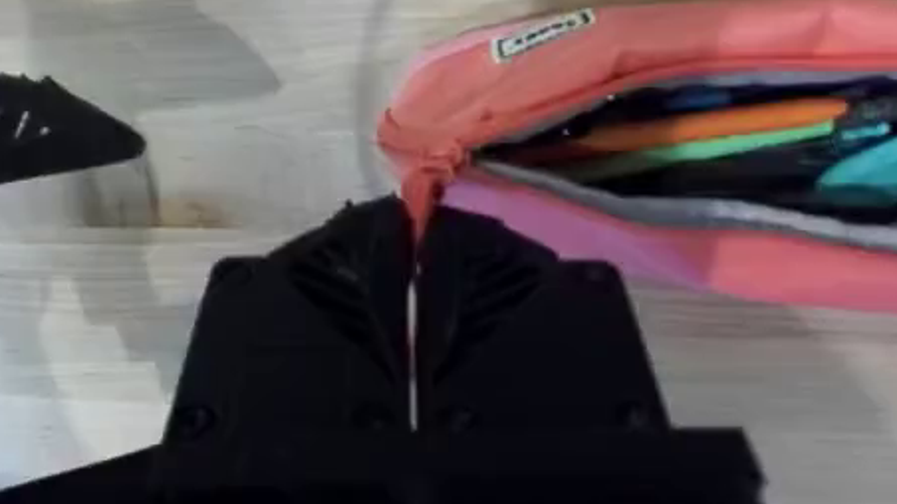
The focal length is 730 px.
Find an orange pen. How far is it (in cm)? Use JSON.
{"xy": [790, 114], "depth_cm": 24.7}
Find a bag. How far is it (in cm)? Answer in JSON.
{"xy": [747, 264], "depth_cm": 21.8}
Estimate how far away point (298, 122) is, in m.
0.321
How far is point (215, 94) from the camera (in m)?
0.325
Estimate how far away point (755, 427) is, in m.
0.313
